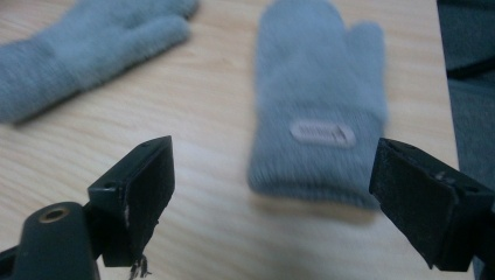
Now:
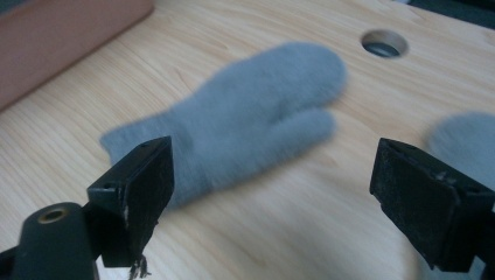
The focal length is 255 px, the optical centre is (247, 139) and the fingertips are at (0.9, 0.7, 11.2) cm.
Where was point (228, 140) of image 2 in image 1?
[85, 42]
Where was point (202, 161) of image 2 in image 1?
[63, 60]
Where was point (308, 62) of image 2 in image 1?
out of view
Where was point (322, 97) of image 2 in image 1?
[174, 9]
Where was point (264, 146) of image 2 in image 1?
[122, 42]
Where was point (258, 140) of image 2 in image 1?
[116, 39]
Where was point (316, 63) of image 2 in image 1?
out of view
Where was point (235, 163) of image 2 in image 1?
[96, 57]
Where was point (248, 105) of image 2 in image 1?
[102, 14]
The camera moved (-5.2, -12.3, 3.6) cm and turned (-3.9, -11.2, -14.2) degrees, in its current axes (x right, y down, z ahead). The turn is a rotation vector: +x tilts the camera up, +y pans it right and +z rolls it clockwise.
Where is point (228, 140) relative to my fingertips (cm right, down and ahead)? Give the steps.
Match in image 1: (85, 42)
Lens distortion: small
Corrected for the turn = (85, 42) rotated by (3.9, 11.2, 14.2) degrees = (172, 2)
Disparity in y = 2 - 140 = -138 px
Pixels from centre = 2 - 139 = -137 px
Depth = (focal length * move down - pixels from centre * move ahead) / disparity = (255 * (-12.3) - (-137) * 3.6) / (-138) = (-3136.5 - (-493.2)) / (-138) = -2643.3 / (-138) = 19.2 cm
Right of the camera = (x - centre x) * depth / focal length = (228 - 247) * 19.2 / 255 = -1.4 cm
Down from the camera = (y - centre y) * depth / focal length = (140 - 139) * 19.2 / 255 = 0.1 cm
From the fingertips = (right, down, depth) - fingertips = (-1.4, 0.1, 19.2) - (0.9, 0.7, 11.2) = (-2.3, -0.6, 8.0) cm
Between the fingers? no
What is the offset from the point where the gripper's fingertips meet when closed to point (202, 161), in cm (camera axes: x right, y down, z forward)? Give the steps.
Match in image 1: (63, 60)
Lens distortion: small
Corrected for the turn = (63, 60) rotated by (3.9, 11.2, 14.2) degrees = (150, 16)
Disparity in y = 16 - 161 = -145 px
Pixels from centre = 16 - 139 = -123 px
Depth = (focal length * move down - pixels from centre * move ahead) / disparity = (255 * (-12.3) - (-123) * 3.6) / (-145) = (-3136.5 - (-442.8)) / (-145) = -2693.7 / (-145) = 18.6 cm
Right of the camera = (x - centre x) * depth / focal length = (202 - 247) * 18.6 / 255 = -3.3 cm
Down from the camera = (y - centre y) * depth / focal length = (161 - 139) * 18.6 / 255 = 1.6 cm
From the fingertips = (right, down, depth) - fingertips = (-3.3, 1.6, 18.6) - (0.9, 0.7, 11.2) = (-4.2, 0.9, 7.4) cm
Between the fingers? no
